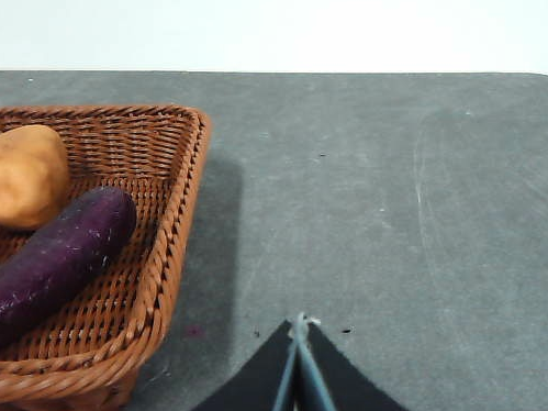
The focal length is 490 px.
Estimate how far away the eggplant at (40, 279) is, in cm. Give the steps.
Real size: about 3.7 cm
Edges: (17, 252), (62, 305)
Apparent size = sqrt((62 - 17)^2 + (305 - 252)^2) = 70 px
Distance = focal length * real size / apparent size = 490 * 3.7 / 70 = 25.9 cm
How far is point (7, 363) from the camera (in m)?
0.184
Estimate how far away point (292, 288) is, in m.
0.326
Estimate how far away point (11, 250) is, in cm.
32.5
